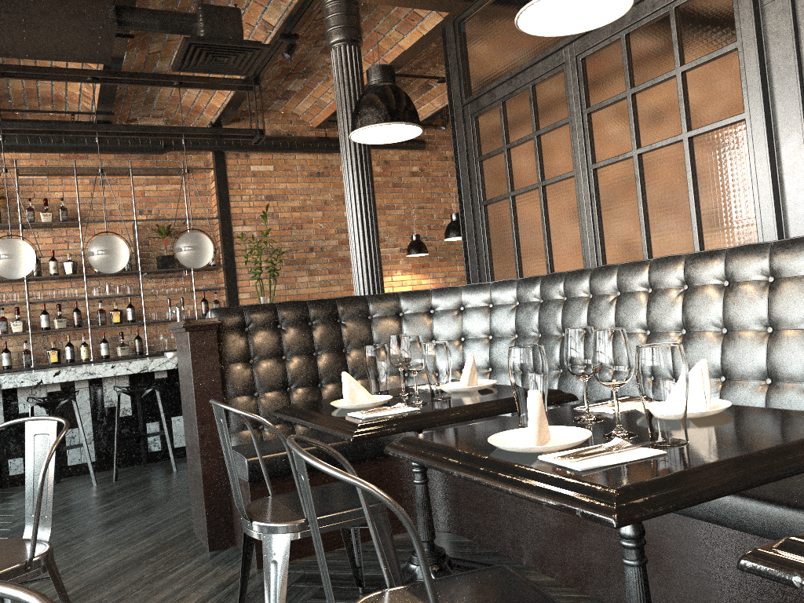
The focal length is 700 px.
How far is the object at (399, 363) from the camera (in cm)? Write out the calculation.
Opposite edges: (405, 335), (406, 402)
Actual size ~ 26.1 cm
Size in pixels = sqrt((406 - 405)**2 + (402 - 335)**2) = 67 px
Distance = focal length * actual size / size in pixels = 700 * 26.1 / 67 = 272.7 cm
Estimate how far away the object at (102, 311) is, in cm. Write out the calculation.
Opposite edges: (100, 301), (102, 325)
Actual size ~ 27.5 cm
Size in pixels = sqrt((102 - 100)**2 + (325 - 301)**2) = 24 px
Distance = focal length * actual size / size in pixels = 700 * 27.5 / 24 = 802.1 cm
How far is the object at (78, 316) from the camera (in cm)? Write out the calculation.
Opposite edges: (76, 301), (77, 327)
Actual size ~ 28.7 cm
Size in pixels = sqrt((77 - 76)**2 + (327 - 301)**2) = 26 px
Distance = focal length * actual size / size in pixels = 700 * 28.7 / 26 = 772.7 cm
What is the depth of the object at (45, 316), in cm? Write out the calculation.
Opposite edges: (44, 303), (45, 330)
Actual size ~ 28.3 cm
Size in pixels = sqrt((45 - 44)**2 + (330 - 303)**2) = 27 px
Distance = focal length * actual size / size in pixels = 700 * 28.3 / 27 = 733.7 cm
